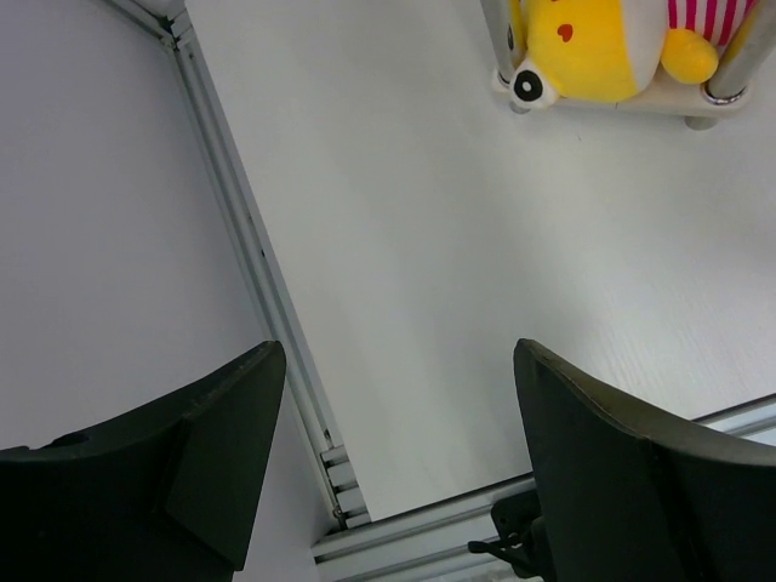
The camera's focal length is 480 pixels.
**you're the gripper. is the toy at column 594, row 49 less than 0.59 m from your fingertips?**
yes

**Estimate how much forward motion is left before the fingertips come level with the red-and-white striped shirt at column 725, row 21. Report lengths in m. A rough figure will do.**
approximately 0.26 m

**Do we move right or left to line up with the red-and-white striped shirt?**
right

